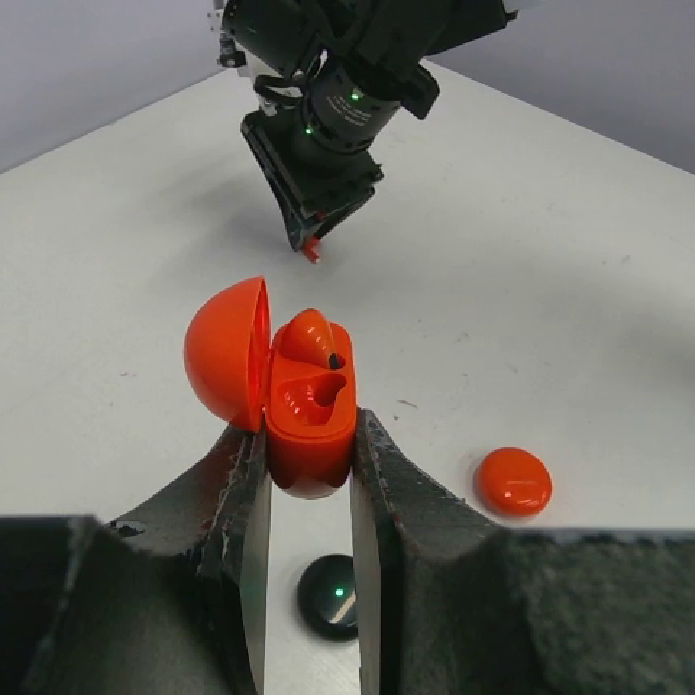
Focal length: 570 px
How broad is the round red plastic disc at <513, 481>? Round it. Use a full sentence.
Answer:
Side to side, the width of the round red plastic disc at <513, 481> is about 5 cm.
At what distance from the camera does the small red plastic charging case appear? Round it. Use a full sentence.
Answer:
The distance between the lens and the small red plastic charging case is 13 cm.
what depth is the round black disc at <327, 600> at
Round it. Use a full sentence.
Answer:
The camera depth at the round black disc at <327, 600> is 33 cm.
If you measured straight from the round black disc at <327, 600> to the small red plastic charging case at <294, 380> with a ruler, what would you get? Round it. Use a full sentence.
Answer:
A string stretched from the round black disc at <327, 600> to the small red plastic charging case at <294, 380> would measure 24 cm.
